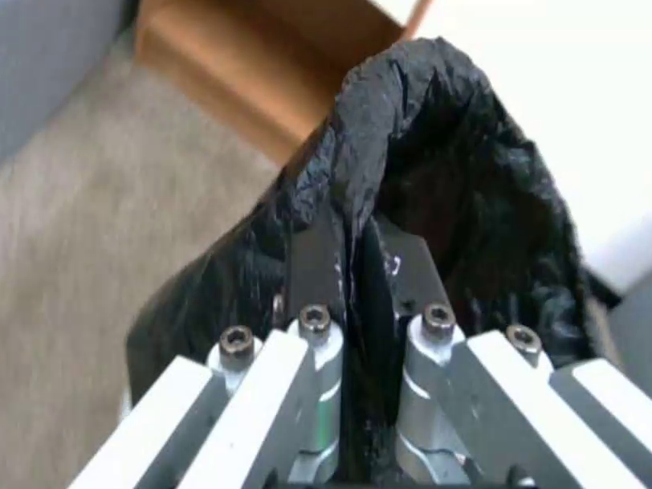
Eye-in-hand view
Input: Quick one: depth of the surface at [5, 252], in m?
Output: 0.417
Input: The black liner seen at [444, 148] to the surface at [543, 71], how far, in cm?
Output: 81.4
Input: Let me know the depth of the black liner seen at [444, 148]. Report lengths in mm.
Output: 192
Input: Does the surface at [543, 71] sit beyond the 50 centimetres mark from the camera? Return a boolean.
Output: true
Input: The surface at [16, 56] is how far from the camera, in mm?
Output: 413
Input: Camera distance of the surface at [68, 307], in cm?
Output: 42.4
